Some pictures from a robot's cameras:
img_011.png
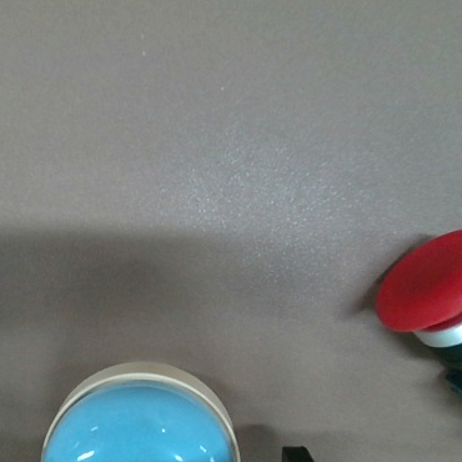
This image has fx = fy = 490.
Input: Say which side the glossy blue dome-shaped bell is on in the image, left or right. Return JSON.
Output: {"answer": "left"}
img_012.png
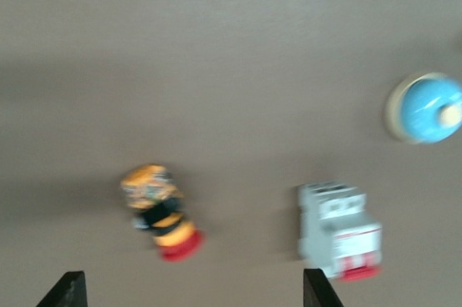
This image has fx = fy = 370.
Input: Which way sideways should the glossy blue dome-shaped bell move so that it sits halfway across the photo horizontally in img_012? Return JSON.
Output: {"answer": "left"}
